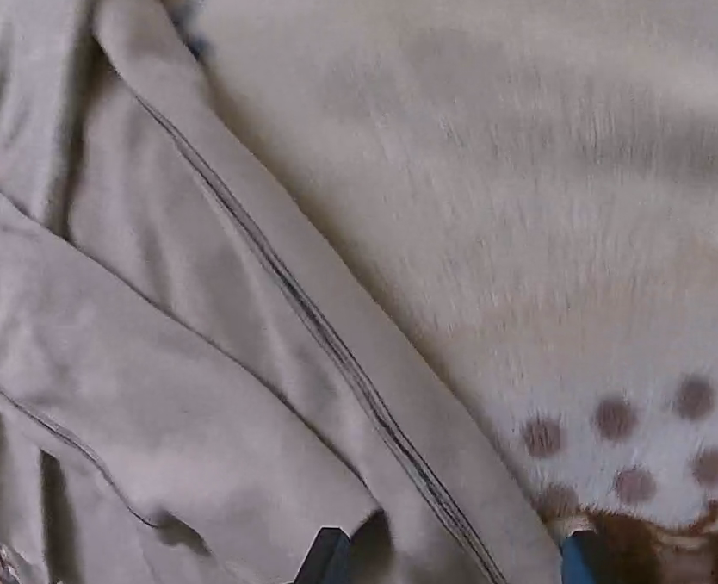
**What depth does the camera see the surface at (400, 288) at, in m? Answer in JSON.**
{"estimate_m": 0.117}

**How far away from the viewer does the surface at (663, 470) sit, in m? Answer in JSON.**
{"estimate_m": 0.095}

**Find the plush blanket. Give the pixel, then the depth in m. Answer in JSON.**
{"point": [633, 123], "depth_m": 0.090}

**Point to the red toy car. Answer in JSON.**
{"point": null}

